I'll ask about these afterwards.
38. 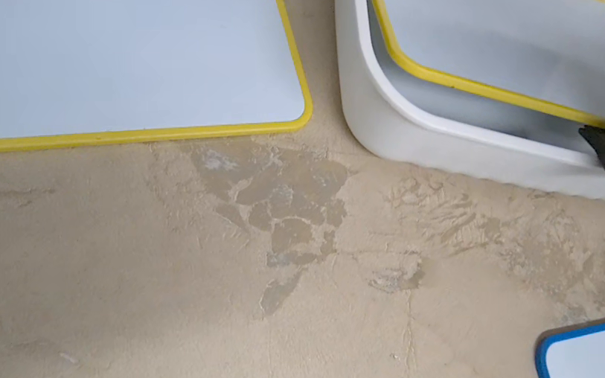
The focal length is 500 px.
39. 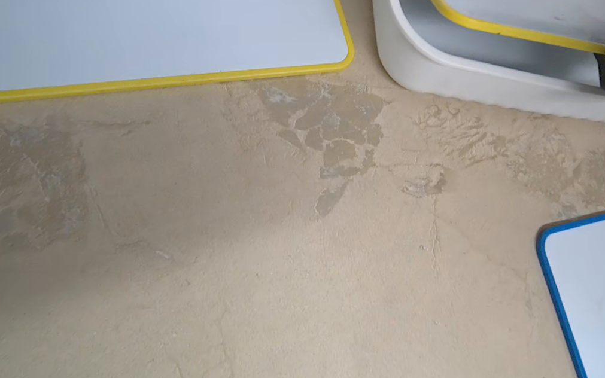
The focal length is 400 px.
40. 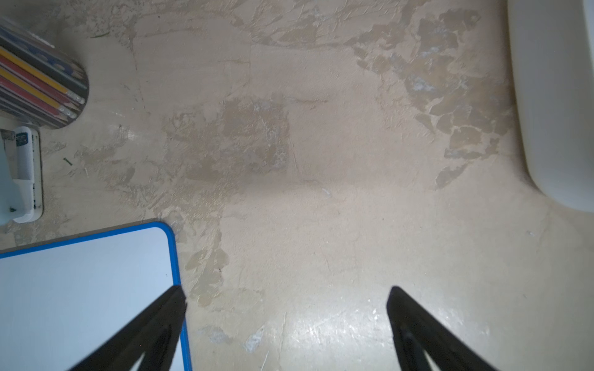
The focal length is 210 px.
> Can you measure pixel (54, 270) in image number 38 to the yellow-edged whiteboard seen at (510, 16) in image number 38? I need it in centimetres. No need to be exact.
41 centimeters
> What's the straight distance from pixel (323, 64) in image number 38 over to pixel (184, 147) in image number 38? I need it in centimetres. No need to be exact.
12 centimeters
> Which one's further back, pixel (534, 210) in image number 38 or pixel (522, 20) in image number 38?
pixel (522, 20) in image number 38
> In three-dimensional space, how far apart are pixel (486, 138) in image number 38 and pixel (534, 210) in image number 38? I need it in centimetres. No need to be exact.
11 centimeters
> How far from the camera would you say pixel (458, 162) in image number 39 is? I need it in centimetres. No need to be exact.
34 centimeters
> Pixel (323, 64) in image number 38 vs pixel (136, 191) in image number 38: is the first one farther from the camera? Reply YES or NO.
YES
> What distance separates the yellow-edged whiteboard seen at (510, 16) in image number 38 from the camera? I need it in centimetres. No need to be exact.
46 centimeters
